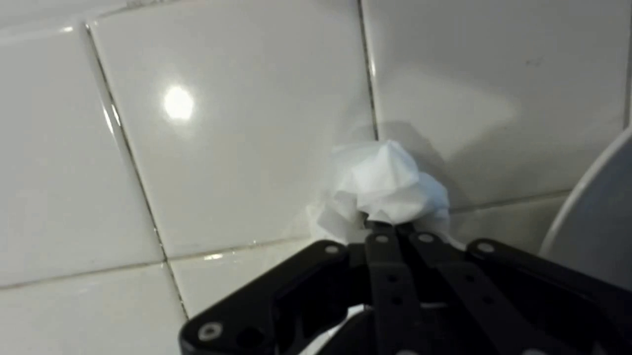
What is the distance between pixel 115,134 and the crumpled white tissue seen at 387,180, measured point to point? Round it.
Approx. 5 inches.

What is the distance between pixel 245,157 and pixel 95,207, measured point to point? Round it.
Approx. 3 inches.

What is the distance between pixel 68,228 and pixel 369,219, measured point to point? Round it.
Approx. 6 inches.

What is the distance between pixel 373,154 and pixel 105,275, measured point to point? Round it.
Approx. 6 inches.

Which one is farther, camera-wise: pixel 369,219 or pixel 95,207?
Pixel 95,207.

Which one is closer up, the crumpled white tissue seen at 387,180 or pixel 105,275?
The crumpled white tissue seen at 387,180.

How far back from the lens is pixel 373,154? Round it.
Approx. 6 inches.

